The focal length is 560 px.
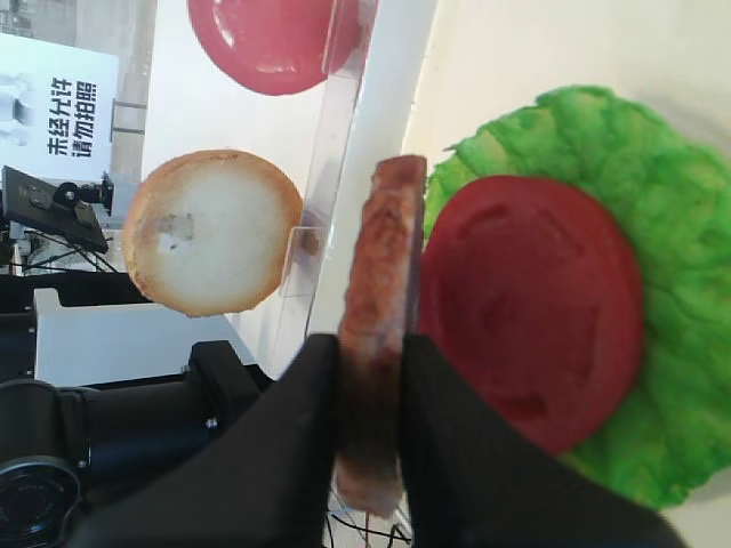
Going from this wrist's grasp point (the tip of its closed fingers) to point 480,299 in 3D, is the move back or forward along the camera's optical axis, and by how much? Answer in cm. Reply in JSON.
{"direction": "forward", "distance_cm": 5.1}

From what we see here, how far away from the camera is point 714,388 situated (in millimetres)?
126

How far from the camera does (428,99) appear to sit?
24.5cm

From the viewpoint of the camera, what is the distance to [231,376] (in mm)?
460

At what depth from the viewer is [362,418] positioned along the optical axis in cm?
11.0

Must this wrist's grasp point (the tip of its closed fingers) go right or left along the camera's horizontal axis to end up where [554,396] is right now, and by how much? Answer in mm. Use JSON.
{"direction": "right", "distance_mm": 51}

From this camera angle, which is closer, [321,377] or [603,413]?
[321,377]

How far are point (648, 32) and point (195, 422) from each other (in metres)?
0.398

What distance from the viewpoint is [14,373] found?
0.876 m

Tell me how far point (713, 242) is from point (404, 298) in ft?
0.238

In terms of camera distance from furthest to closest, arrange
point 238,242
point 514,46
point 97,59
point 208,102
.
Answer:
point 97,59 → point 208,102 → point 238,242 → point 514,46

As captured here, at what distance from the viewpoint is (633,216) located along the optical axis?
143mm

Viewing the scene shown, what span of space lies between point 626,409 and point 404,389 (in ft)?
0.229

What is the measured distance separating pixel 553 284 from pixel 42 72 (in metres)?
3.419

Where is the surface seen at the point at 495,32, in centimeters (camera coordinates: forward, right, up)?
(21.1, 4.8, 8.5)

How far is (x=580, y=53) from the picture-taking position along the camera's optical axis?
18.0 cm

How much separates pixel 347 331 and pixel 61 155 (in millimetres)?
3480

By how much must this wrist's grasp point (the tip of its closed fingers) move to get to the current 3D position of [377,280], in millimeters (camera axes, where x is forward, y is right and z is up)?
(-11, 2, 20)

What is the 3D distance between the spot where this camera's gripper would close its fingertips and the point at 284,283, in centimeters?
20.1

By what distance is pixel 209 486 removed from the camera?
0.211 ft

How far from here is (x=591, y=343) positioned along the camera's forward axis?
0.143 meters

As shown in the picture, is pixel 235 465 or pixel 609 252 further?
pixel 609 252

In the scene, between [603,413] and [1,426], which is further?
[1,426]

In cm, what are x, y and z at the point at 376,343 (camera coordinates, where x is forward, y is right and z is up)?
(10.6, 0.1, -1.6)

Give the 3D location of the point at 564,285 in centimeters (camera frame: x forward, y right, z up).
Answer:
(14.9, 5.2, -0.8)

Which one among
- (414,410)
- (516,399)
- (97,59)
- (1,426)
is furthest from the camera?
(97,59)
